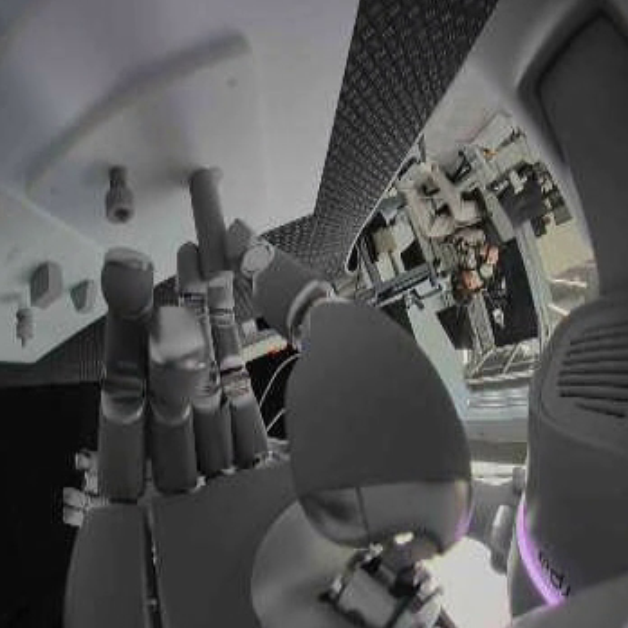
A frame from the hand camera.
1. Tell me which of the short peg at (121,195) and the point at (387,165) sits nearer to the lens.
short peg at (121,195)
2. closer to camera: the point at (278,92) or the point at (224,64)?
point at (224,64)
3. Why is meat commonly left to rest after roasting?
Resting allows the juices to redistribute, so that the meat remains moist when it is carved.
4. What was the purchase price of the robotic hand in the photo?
The photo cannot show that.
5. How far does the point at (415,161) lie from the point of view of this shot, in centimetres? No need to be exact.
173
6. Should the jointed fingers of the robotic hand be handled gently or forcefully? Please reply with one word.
Gently
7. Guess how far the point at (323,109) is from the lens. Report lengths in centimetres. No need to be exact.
12
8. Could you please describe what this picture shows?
A grey robotic hand with jointed fingers reaches towards a pale surface bearing several small pieces, with a cluttered room visible on the right.
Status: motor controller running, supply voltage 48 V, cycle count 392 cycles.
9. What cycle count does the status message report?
The reported cycle count is 392 cycles.
